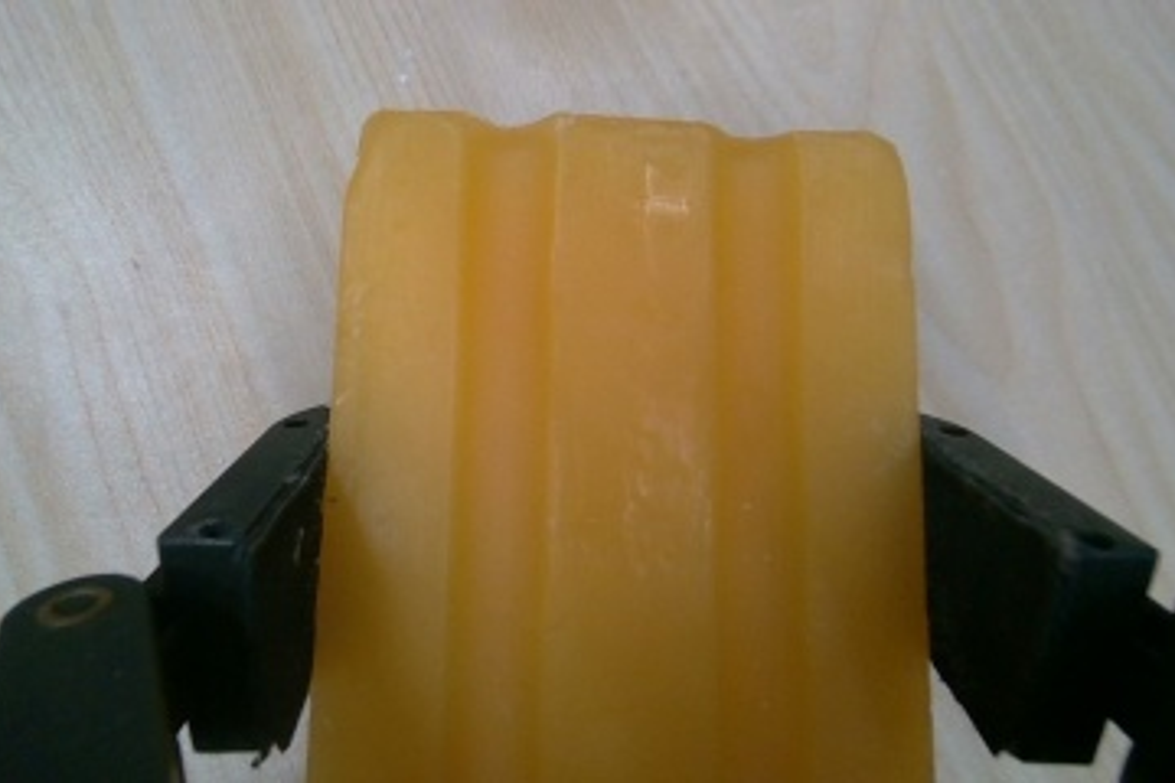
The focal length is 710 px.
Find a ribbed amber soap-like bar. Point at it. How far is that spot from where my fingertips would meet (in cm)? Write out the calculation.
Where the fingertips would meet: pixel (596, 432), depth ~ 11.2 cm
Ribbed amber soap-like bar: pixel (625, 598), depth ~ 7.6 cm
Forward = object depth - fingertip depth = 7.6 - 11.2 = -3.6 cm
Right of the fingertips ~ 0.0 cm
Down from the fingertips ~ 1.6 cm
Distance = sqrt(forward**2 + right**2 + down**2) = sqrt((-3.6)**2 + 0.0**2 + 1.6**2) = 3.9 cm
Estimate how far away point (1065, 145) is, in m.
0.154
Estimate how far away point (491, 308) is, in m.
0.080
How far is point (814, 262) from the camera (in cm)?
8.2
